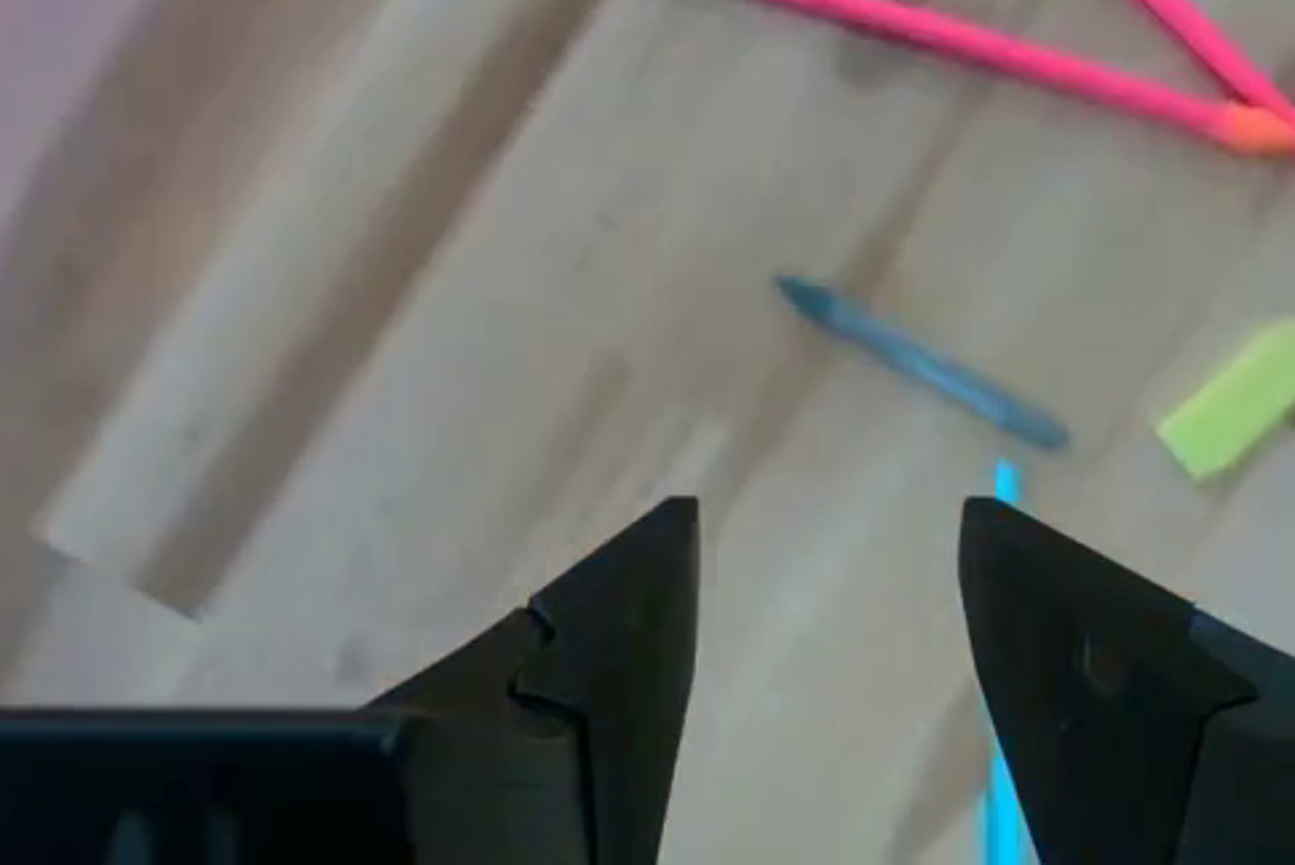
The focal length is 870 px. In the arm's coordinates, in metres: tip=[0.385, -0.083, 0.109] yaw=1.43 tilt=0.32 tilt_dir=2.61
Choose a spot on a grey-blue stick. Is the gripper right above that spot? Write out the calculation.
Grey-blue stick: at (921, 370)
Going straight down, the gripper lands at: (747, 440)
Gap right in the image ~ 0.046 m
Gap up in the image ~ 0.018 m
Image right, in the arm's axes = (cos(yaw), sin(yaw)) = (cos(1.43), sin(1.43)) = (0.140, 0.990)
Image up, in the arm's axes = (-sin(yaw), cos(yaw)) = (-0.990, 0.140)
Move = gap right * image right + gap up * image up = 0.046 * (0.140, 0.990) + 0.018 * (-0.990, 0.140) = (-0.011, 0.048) m
Target = tip + move = (0.385, -0.083) + (-0.011, 0.048) = (0.374, -0.035) m
Length of the move = sqrt((-0.011)**2 + 0.048**2) = 0.049 m
Lined up (within 0.02 m)? 0.049 >= 0.02, so no
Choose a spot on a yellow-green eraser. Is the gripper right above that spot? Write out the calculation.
Yellow-green eraser: at (1242, 397)
Going straight down, the gripper lands at: (747, 440)
Gap right in the image ~ 0.140 m
Gap up in the image ~ 0.010 m
Image right, in the arm's axes = (cos(yaw), sin(yaw)) = (cos(1.43), sin(1.43)) = (0.140, 0.990)
Image up, in the arm's axes = (-sin(yaw), cos(yaw)) = (-0.990, 0.140)
Move = gap right * image right + gap up * image up = 0.140 * (0.140, 0.990) + 0.010 * (-0.990, 0.140) = (0.010, 0.140) m
Target = tip + move = (0.385, -0.083) + (0.010, 0.140) = (0.395, 0.057) m
Length of the move = sqrt(0.010**2 + 0.140**2) = 0.140 m
Lined up (within 0.02 m)? 0.140 >= 0.02, so no
